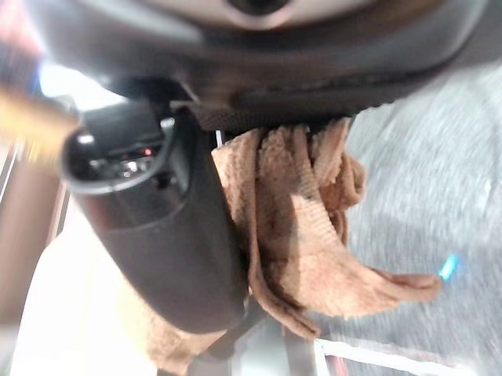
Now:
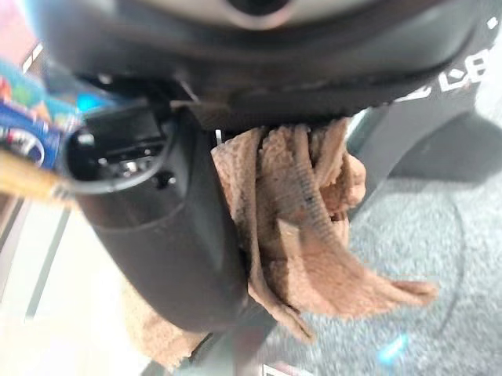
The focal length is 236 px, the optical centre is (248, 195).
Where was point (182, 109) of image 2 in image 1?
on the gripper
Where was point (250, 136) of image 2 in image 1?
moved
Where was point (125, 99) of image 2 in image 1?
moved
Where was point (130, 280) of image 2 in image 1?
on the gripper
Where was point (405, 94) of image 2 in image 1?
on the gripper
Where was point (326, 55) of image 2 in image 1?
on the gripper
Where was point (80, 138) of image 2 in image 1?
on the gripper
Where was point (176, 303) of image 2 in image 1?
moved
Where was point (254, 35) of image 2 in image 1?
on the gripper
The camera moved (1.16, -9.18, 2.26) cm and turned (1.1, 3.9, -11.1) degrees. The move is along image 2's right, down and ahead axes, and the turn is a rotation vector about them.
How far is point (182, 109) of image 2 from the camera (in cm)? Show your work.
Match in image 1: it moves with the camera, so can't triangulate
Estimated depth ≈ 6.1 cm
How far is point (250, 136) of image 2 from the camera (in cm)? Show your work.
Match in image 1: it moved, so can't triangulate
Estimated depth ≈ 7.0 cm
